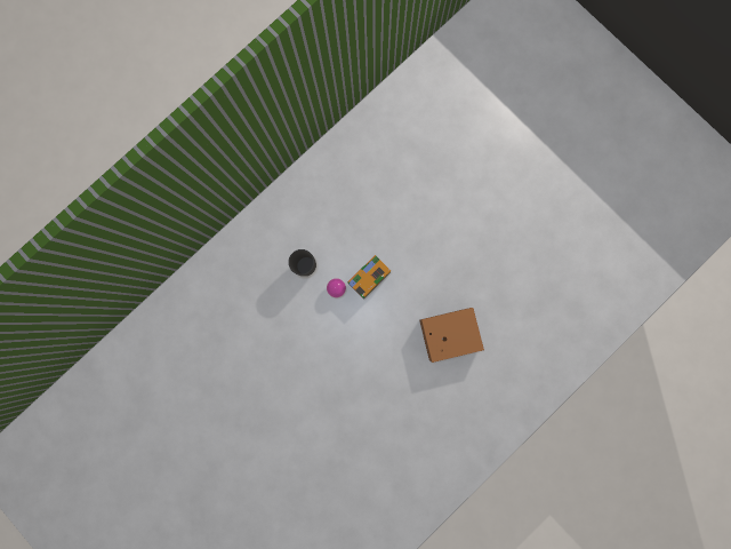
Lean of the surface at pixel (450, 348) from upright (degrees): 90
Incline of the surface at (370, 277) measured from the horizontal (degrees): 0
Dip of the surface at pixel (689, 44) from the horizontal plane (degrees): 90
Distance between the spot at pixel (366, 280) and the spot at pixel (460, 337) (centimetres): 21.7
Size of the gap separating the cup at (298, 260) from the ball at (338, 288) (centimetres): 3.7
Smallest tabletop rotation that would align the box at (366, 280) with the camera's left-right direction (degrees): 45
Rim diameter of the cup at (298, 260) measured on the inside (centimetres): 4.7
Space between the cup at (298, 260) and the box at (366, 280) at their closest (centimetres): 7.1
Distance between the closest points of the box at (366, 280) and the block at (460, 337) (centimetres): 11.1
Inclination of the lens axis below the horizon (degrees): 84
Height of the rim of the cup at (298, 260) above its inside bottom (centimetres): 6.7
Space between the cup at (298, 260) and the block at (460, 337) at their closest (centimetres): 23.6
